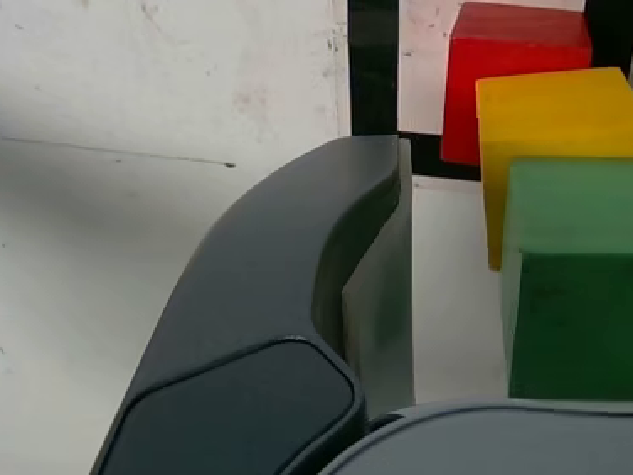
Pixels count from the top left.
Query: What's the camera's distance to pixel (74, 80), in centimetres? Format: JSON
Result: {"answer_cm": 27.4}
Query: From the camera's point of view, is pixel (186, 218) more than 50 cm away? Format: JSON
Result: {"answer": false}
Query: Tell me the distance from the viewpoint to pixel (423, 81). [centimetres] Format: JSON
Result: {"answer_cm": 23.2}
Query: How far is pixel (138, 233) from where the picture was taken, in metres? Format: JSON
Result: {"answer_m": 0.311}
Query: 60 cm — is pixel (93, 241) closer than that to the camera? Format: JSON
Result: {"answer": true}
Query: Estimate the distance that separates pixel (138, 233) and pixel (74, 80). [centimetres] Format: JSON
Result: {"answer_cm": 7.3}
